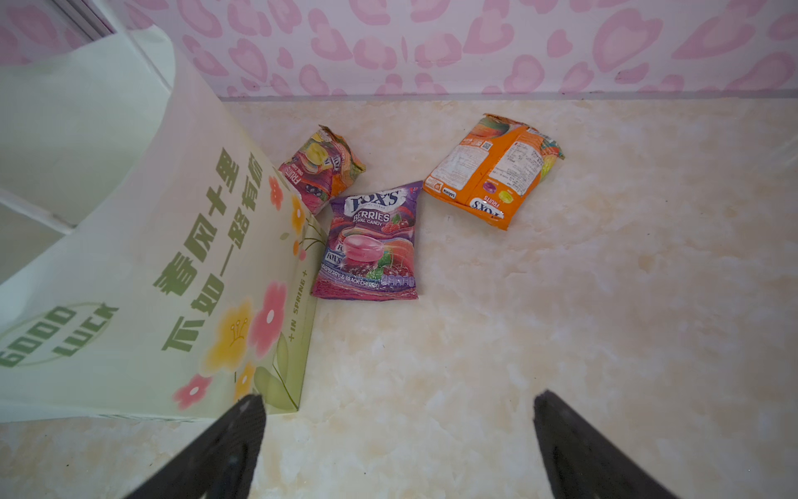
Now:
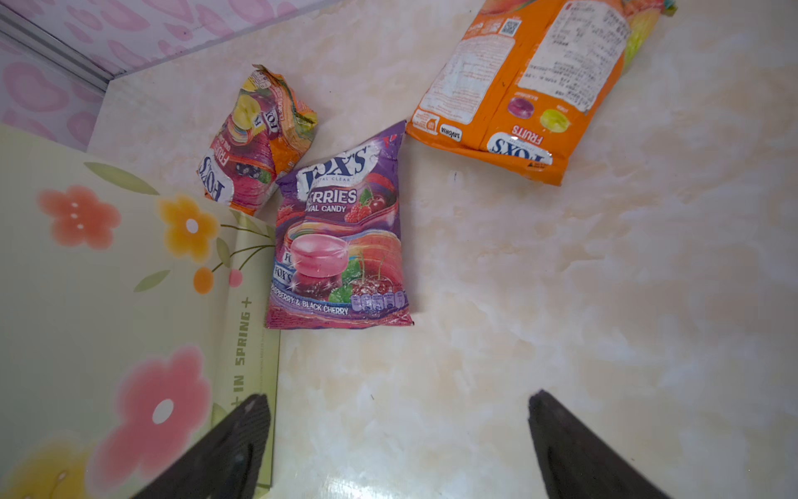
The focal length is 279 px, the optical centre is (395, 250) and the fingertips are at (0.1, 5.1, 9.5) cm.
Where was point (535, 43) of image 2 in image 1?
[499, 157]
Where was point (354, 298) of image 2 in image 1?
[384, 276]
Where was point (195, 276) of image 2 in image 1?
[294, 244]
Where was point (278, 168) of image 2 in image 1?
[332, 193]
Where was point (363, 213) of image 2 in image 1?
[394, 227]
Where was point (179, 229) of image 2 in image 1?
[295, 213]
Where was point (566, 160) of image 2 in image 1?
[510, 218]
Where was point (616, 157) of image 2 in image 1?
[535, 222]
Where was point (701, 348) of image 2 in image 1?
[570, 321]
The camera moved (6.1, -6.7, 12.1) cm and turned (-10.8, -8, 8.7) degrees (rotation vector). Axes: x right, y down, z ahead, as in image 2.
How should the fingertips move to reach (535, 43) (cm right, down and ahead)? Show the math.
Match in image 1: (499, 157)
Lens distortion: small
Corrected for the turn = (499, 157) rotated by (10.8, 8, -8.7) degrees = (536, 64)
Parallax in y = 64 - 43 = 21 px
Pixels from centre = 64 - 250 = -186 px
Depth = (focal length * move down - pixels from centre * move ahead) / parallax = (279 * (-6.7) - (-186) * 12.1) / 21 = (-1869.3 - (-2250.6)) / 21 = 381.3 / 21 = 18.2 cm
Right of the camera ≈ 9.2 cm
Down from the camera ≈ -12.6 cm
Offset = (right, down, depth) - fingertips = (9.2, -12.6, 18.2) - (0.1, 5.1, 9.5) = (9.1, -17.7, 8.7) cm
Would the fingertips close on that exact spot? no
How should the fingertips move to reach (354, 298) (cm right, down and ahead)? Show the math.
Match in image 1: (384, 276)
Lens distortion: small
Corrected for the turn = (384, 276) rotated by (10.8, 8, -8.7) degrees = (423, 222)
Parallax in y = 222 - 298 = -76 px
Pixels from centre = 222 - 250 = -28 px
Depth = (focal length * move down - pixels from centre * move ahead) / parallax = (279 * (-6.7) - (-28) * 12.1) / (-76) = (-1869.3 - (-338.8)) / (-76) = -1530.5 / (-76) = 20.1 cm
Right of the camera ≈ -2.9 cm
Down from the camera ≈ 3.2 cm
Offset = (right, down, depth) - fingertips = (-2.9, 3.2, 20.1) - (0.1, 5.1, 9.5) = (-3.0, -1.9, 10.6) cm
Would the fingertips close on that exact spot? no
